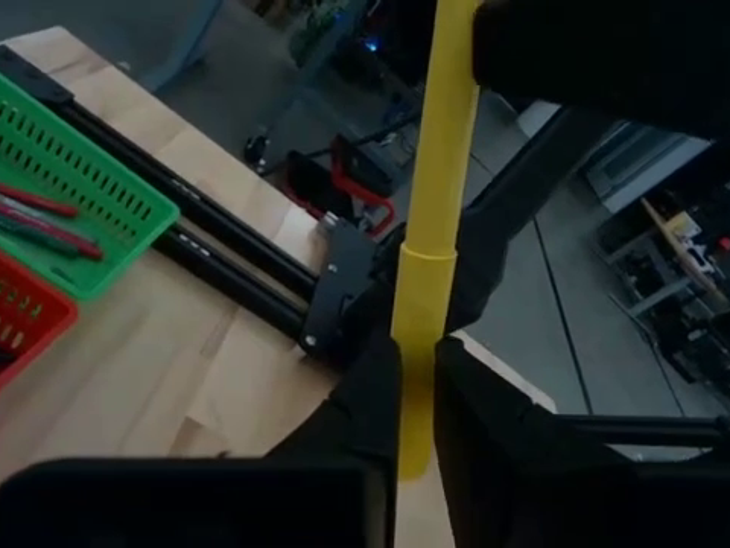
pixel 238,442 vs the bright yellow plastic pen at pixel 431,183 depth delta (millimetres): 253
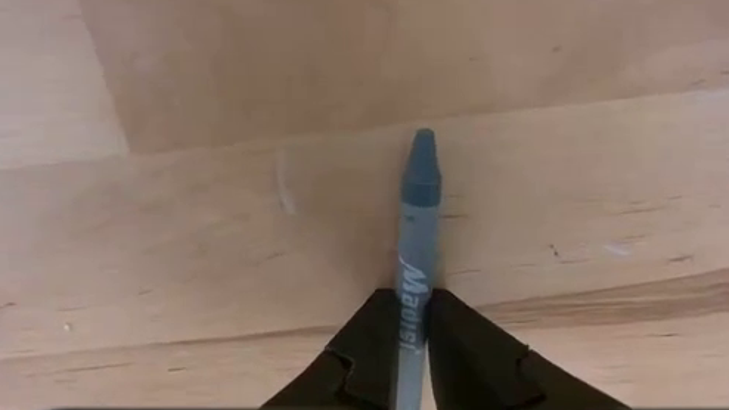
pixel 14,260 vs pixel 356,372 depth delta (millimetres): 38
